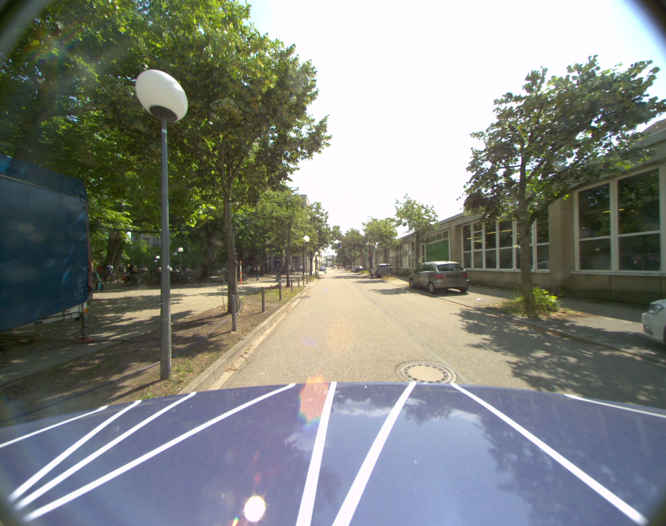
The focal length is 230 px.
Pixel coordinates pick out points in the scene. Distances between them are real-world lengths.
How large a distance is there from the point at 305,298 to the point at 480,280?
1076 cm

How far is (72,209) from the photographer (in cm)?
420

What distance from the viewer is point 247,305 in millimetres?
9300

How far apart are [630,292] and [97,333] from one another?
14632 mm

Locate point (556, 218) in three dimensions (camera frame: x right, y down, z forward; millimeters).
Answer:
(8580, -1820, 9047)

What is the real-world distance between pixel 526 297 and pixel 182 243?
1928 inches

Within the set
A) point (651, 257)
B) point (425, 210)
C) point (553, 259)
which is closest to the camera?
point (651, 257)

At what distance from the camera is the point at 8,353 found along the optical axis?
3.96 m

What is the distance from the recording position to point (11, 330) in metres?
3.35

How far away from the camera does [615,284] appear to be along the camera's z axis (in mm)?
7496

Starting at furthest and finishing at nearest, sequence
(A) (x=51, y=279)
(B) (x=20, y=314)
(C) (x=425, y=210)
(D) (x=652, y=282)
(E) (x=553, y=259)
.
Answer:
(C) (x=425, y=210) → (E) (x=553, y=259) → (D) (x=652, y=282) → (A) (x=51, y=279) → (B) (x=20, y=314)

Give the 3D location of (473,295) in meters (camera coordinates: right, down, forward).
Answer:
(6.34, 1.37, 10.67)

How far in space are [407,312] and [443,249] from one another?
1356 cm

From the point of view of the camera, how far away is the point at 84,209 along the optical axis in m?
4.37

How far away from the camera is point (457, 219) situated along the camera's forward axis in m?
16.0

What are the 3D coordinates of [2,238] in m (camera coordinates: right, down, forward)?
(-4.67, -0.38, 3.29)

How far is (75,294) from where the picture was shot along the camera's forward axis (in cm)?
423

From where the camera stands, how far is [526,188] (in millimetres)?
6863

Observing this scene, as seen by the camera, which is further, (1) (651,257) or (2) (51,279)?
(1) (651,257)

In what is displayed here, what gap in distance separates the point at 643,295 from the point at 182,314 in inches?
549

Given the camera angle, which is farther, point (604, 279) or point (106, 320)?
point (604, 279)

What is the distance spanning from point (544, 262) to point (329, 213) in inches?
1009

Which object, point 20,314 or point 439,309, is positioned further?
point 439,309
